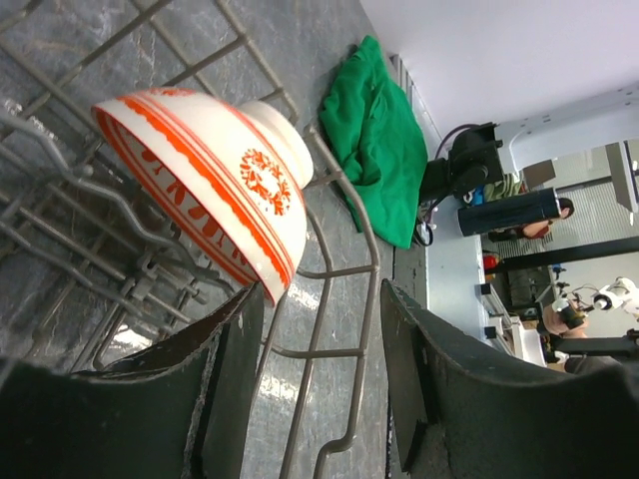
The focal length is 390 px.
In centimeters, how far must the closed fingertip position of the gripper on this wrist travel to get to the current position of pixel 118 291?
11.8

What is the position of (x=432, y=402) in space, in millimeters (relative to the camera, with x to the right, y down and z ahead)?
(21, 32, 77)

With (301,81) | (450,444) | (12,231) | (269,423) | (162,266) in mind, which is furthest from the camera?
(301,81)

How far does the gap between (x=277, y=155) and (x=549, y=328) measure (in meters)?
1.240

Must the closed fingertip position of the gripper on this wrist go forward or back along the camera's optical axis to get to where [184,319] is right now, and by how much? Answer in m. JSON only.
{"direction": "forward", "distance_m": 0.082}

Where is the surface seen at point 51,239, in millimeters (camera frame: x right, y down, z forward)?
(-126, -1, 179)

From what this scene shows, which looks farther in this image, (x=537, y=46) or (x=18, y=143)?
(x=537, y=46)

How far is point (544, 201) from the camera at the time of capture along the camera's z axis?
0.812m

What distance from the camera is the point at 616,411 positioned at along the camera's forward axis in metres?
0.034

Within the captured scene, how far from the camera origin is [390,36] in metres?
0.750

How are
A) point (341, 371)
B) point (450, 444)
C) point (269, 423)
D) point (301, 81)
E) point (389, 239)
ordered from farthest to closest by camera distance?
point (389, 239) → point (301, 81) → point (341, 371) → point (269, 423) → point (450, 444)

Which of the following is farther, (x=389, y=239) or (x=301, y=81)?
(x=389, y=239)

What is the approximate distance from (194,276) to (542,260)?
470.2 centimetres

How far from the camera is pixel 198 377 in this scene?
0.072m

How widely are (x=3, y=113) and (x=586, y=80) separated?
96.2 centimetres

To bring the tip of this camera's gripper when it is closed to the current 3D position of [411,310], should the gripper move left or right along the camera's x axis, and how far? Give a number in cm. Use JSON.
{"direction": "right", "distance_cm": 2.6}

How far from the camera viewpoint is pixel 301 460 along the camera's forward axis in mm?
292

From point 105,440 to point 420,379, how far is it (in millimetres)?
61

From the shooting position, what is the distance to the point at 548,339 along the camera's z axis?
111.7cm

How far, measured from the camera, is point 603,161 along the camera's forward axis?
419.9 centimetres

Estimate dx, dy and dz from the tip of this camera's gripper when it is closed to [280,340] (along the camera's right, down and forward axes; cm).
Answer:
(-3.3, 5.8, 15.0)

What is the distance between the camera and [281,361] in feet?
0.971

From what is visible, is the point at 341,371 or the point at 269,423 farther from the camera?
the point at 341,371

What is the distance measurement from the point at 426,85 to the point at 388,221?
47.5 cm

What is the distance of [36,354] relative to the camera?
16.4 centimetres

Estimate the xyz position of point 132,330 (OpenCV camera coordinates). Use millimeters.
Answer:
(-101, 47, 203)

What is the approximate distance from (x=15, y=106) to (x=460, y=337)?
210 mm
